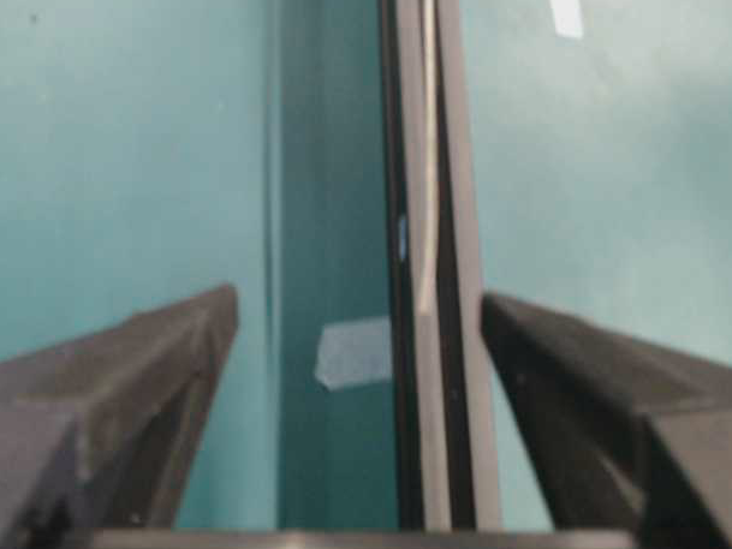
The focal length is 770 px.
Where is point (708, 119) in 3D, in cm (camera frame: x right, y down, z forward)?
(12.7, -5.8, 28.5)

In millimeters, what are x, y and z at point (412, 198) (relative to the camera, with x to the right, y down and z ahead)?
(12, -19, 196)

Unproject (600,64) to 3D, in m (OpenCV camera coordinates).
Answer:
(0.085, -0.077, 0.280)

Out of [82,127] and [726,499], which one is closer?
[726,499]

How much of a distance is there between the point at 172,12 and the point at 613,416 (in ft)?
0.619

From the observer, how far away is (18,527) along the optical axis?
84 mm

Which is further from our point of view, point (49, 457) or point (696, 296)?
point (696, 296)

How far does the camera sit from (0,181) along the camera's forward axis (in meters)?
0.205

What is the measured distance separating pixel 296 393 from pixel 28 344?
2.78 inches

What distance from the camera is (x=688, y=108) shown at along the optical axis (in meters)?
0.284

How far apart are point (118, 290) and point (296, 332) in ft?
0.163

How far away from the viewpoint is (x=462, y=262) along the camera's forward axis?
0.194 m

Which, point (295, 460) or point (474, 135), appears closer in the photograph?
point (295, 460)

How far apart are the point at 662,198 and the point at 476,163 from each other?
2.74 inches

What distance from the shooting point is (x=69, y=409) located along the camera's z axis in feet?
0.297

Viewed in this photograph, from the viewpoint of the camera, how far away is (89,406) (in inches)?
3.62

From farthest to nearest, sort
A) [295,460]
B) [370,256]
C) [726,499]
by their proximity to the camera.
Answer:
1. [370,256]
2. [295,460]
3. [726,499]

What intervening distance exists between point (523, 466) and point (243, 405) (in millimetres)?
82

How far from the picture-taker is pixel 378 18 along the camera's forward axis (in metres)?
0.236

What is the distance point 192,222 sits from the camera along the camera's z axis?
0.217m

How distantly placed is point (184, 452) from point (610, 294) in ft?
0.529

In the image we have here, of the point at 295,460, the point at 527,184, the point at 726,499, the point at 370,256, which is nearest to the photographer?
the point at 726,499

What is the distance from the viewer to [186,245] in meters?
0.214
